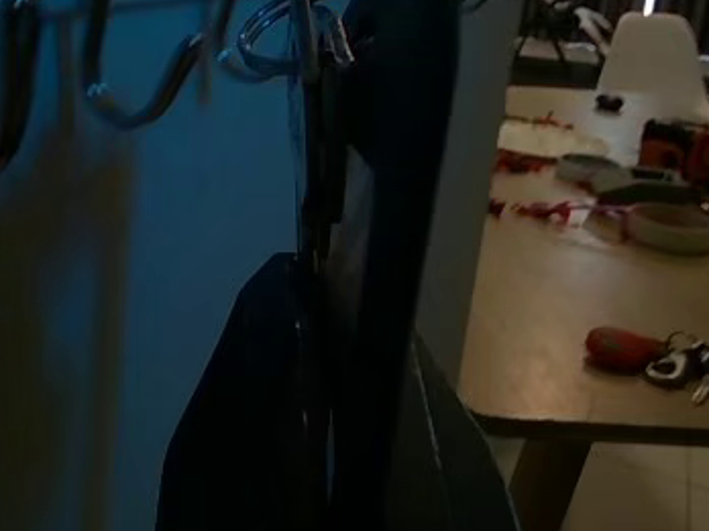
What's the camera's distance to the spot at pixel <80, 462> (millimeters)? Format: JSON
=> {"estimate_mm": 149}
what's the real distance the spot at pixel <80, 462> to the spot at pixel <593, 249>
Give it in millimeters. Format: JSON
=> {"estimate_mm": 769}
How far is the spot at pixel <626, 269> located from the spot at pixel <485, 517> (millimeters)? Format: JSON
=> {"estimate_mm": 794}
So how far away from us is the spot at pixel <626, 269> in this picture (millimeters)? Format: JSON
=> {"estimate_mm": 828}
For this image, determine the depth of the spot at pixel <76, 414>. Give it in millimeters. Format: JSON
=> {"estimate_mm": 145}
